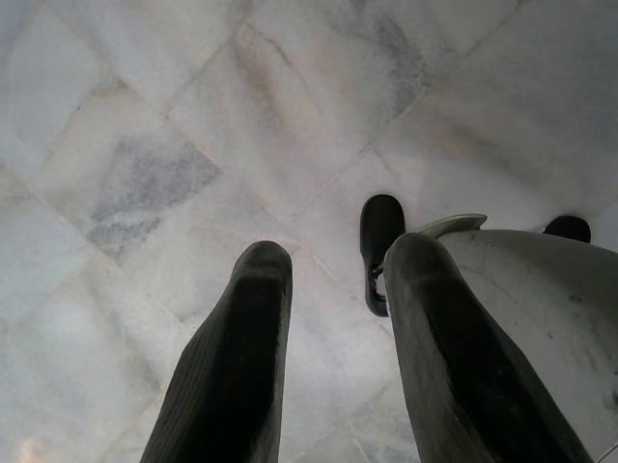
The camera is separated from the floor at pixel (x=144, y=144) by 64.4 centimetres.
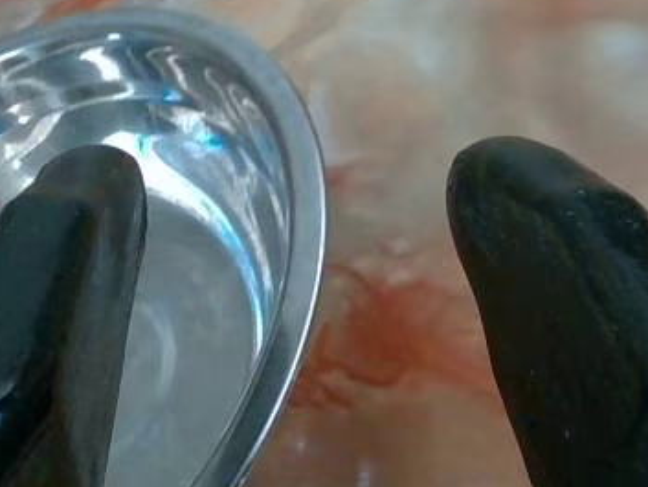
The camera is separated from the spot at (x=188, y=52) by 15.2 centimetres.
